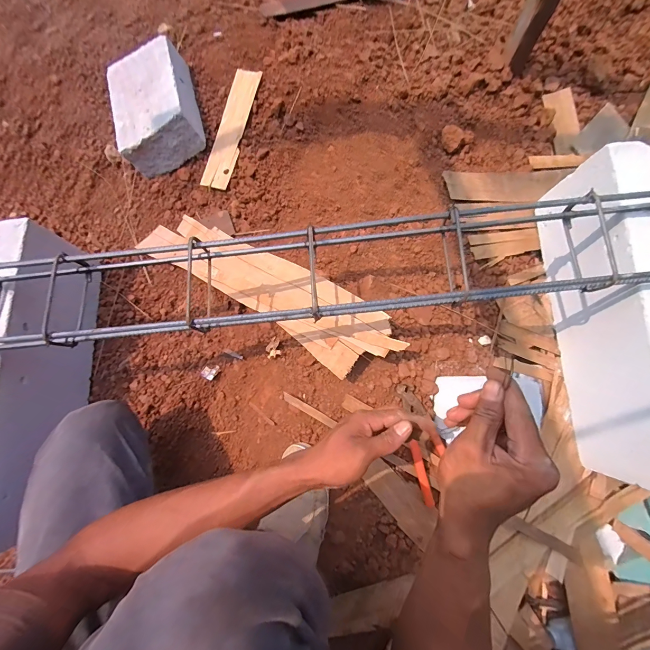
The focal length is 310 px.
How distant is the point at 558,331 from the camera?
680mm

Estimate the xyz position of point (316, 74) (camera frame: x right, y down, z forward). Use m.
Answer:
(-0.020, -0.614, 0.760)

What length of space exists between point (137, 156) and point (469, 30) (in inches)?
37.08

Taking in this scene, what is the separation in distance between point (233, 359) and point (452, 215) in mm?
506

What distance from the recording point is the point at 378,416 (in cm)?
35.3

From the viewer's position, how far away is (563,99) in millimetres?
840

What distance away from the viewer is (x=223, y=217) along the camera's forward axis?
80.8 centimetres

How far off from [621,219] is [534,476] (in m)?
0.548

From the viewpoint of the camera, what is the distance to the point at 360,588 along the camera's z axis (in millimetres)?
532

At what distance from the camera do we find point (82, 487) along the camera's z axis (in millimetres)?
431

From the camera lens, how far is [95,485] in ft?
1.431

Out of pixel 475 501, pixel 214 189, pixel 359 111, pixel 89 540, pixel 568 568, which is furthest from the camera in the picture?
pixel 214 189

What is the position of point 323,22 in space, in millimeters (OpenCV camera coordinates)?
(-4, -814, 835)

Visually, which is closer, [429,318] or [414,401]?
[414,401]

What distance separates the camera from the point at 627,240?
0.524 m

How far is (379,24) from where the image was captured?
0.842 m

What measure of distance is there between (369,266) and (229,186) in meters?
0.459

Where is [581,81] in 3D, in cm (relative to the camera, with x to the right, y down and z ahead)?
(68.7, -65.3, 83.1)

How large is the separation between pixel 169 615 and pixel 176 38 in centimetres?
131.6

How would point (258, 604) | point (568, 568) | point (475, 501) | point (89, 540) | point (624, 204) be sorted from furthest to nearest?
point (568, 568) → point (624, 204) → point (89, 540) → point (475, 501) → point (258, 604)

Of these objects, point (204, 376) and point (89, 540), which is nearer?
point (89, 540)

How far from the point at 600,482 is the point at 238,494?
73.0 centimetres

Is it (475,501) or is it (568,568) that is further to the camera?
(568,568)
